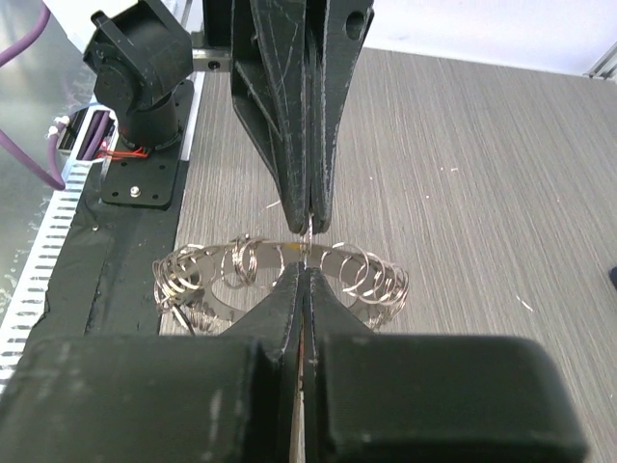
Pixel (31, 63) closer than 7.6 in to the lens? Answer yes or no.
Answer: no
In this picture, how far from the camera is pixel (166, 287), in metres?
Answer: approximately 0.190 m
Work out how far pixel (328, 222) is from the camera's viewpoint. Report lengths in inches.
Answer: approximately 6.3 in
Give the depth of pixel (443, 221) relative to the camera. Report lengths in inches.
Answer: approximately 17.5 in
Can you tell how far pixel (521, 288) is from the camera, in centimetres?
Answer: approximately 41.2 cm
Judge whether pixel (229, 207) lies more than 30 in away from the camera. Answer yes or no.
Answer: no
